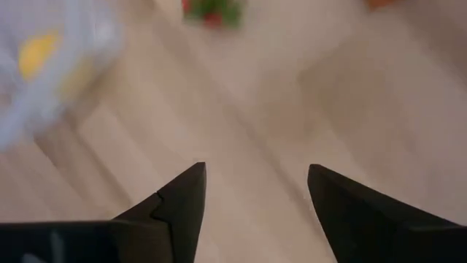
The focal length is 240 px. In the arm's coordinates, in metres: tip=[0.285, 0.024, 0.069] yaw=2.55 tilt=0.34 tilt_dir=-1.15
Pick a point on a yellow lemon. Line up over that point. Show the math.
Yellow lemon: pixel (39, 46)
Going straight down, the gripper lands at: (274, 140)
Gap right in the picture ≈ -0.167 m
Gap up in the picture ≈ 0.069 m
Picture right, in the arm's axes = (cos(yaw), sin(yaw)) = (cos(2.55), sin(2.55)) = (-0.830, 0.558)
Picture up, in the arm's axes = (-sin(yaw), cos(yaw)) = (-0.558, -0.830)
Move = gap right * picture right + gap up * picture up = -0.167 * (-0.830, 0.558) + 0.069 * (-0.558, -0.830) = (0.100, -0.150) m
Target = tip + move = (0.285, 0.024) + (0.100, -0.150) = (0.385, -0.126) m
Length of the move = sqrt(0.100^2 + (-0.150)^2) = 0.180 m
Lined up before the move (within 0.02 m)? 0.180 >= 0.02, so no
